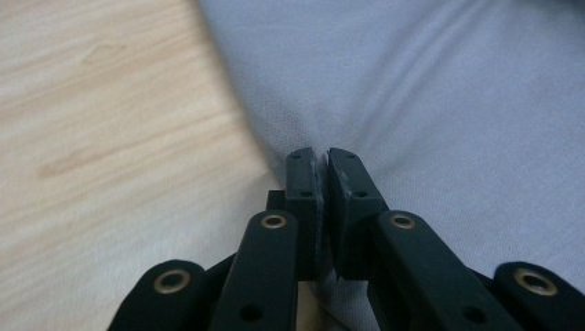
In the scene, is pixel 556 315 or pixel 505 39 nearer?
pixel 556 315

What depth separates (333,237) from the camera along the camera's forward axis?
85 millimetres

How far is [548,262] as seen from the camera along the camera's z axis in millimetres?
89

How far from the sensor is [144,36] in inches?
6.29

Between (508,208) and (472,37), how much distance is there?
0.096 m

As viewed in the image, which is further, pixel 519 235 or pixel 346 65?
pixel 346 65

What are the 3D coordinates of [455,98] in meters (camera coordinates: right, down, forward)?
(0.068, -0.028, 0.124)

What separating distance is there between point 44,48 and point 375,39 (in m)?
0.169

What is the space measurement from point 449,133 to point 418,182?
0.027 m

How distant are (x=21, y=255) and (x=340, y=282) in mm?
110

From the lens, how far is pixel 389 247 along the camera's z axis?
63 mm

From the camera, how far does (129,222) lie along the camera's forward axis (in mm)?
111

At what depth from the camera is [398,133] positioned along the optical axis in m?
0.112

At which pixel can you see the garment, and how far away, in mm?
(393, 101), 121 mm

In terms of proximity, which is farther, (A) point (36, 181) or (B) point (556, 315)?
(A) point (36, 181)

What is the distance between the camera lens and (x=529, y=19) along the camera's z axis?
0.159 metres

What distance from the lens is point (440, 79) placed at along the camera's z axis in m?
0.130

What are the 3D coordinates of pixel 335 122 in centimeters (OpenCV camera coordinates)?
(1.7, -1.7, 11.5)
